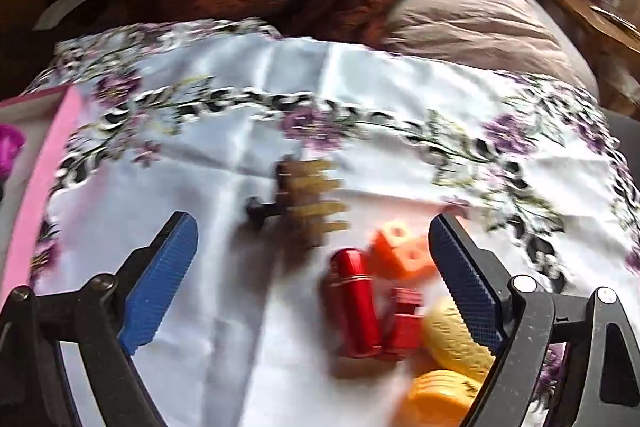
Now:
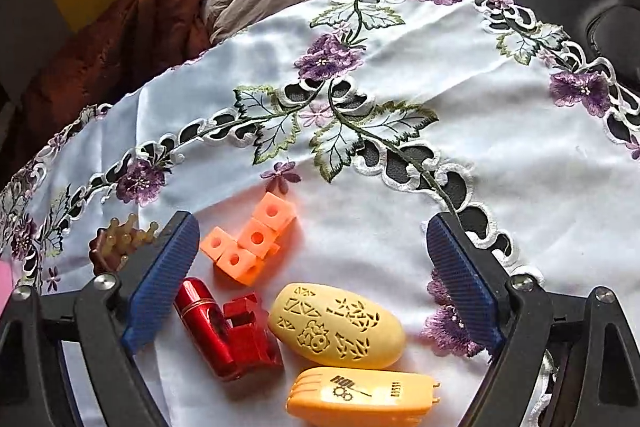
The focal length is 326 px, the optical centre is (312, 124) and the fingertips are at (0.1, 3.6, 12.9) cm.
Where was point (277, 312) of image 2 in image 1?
[434, 314]
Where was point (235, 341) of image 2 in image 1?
[402, 325]
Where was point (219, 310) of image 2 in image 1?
[375, 291]
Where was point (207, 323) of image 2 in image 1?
[369, 298]
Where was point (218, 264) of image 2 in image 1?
[394, 251]
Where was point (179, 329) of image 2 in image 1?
[310, 289]
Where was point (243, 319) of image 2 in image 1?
[409, 309]
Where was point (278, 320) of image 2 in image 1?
[434, 321]
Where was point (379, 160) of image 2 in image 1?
[522, 236]
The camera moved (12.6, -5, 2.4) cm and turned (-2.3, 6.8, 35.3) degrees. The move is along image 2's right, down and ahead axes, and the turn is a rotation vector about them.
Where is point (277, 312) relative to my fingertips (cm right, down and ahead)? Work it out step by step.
Same point in image 1: (434, 314)
Lens distortion: too large to triangulate
Depth by eye ~ 15.2 cm
Right of the camera ~ -1.9 cm
Down from the camera ~ 10.0 cm
Offset = (right, down, depth) - fingertips = (-1.9, 10.0, 15.2) - (0.1, 3.6, 12.9) = (-2.0, 6.4, 2.3) cm
Would the fingertips close on that exact spot? no
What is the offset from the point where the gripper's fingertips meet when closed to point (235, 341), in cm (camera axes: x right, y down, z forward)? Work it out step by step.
Same point in image 1: (402, 325)
Lens distortion: too large to triangulate
Depth by eye ~ 13.9 cm
Right of the camera ~ -4.0 cm
Down from the camera ~ 11.3 cm
Offset = (right, down, depth) - fingertips = (-4.0, 11.3, 13.9) - (0.1, 3.6, 12.9) = (-4.1, 7.7, 1.0) cm
Would the fingertips close on that exact spot? no
